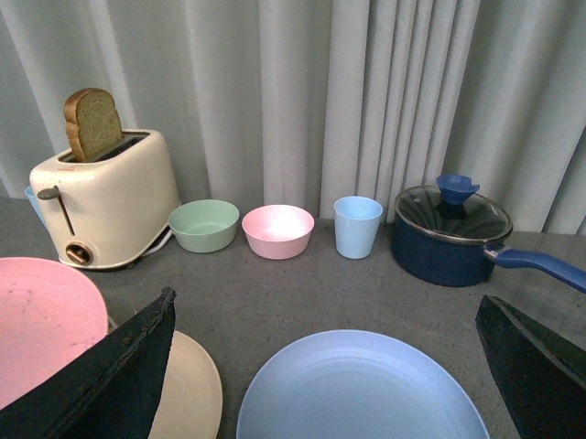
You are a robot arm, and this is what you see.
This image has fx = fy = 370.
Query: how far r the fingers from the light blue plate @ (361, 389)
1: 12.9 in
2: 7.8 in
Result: 1: 12.9 in
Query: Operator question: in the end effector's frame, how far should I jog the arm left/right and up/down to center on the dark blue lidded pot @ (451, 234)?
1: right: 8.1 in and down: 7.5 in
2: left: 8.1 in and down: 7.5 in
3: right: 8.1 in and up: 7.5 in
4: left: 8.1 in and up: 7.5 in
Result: 1: right: 8.1 in and down: 7.5 in
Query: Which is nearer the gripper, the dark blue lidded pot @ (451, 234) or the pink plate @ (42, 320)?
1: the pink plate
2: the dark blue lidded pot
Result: 1: the pink plate
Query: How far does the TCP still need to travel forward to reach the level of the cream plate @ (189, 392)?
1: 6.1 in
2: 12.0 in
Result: 1: 6.1 in
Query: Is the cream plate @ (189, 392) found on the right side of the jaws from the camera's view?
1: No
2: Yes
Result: 1: No
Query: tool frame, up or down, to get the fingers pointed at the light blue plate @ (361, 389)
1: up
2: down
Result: 2: down
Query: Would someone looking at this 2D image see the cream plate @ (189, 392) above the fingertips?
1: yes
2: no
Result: 2: no
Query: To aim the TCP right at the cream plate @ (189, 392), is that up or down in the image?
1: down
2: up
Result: 1: down
